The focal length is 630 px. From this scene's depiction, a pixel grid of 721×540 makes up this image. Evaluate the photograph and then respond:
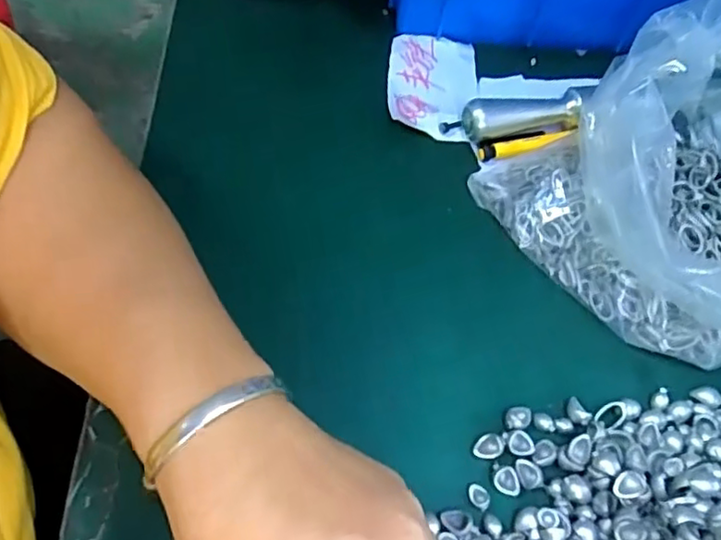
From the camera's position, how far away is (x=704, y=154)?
0.316 metres

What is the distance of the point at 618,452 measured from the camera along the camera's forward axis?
262 millimetres

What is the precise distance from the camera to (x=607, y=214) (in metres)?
0.301

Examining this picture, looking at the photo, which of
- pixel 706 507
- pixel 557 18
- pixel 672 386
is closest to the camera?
pixel 706 507

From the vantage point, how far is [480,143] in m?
0.338

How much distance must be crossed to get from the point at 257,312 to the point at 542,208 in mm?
149

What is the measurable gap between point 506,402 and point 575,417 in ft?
0.098

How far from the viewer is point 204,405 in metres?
0.200

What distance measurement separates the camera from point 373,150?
1.134 ft

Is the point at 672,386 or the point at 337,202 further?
the point at 337,202

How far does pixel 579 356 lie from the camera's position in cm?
29.4

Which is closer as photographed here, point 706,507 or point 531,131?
point 706,507

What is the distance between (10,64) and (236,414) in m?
0.157

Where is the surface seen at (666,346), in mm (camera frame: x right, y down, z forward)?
(141, 35, 290)

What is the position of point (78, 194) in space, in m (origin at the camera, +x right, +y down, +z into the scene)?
(-0.107, -0.029, 0.240)

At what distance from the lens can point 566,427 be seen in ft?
0.901

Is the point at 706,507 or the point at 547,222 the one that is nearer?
the point at 706,507

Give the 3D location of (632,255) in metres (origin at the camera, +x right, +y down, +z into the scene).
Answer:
(0.127, -0.007, 0.295)

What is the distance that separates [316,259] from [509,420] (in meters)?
0.123

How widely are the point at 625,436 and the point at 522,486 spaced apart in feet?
0.169

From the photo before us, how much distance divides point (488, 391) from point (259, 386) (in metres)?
0.118

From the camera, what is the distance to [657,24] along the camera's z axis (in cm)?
28.6

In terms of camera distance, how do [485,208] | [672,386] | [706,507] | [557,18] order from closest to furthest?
[706,507] < [672,386] < [485,208] < [557,18]
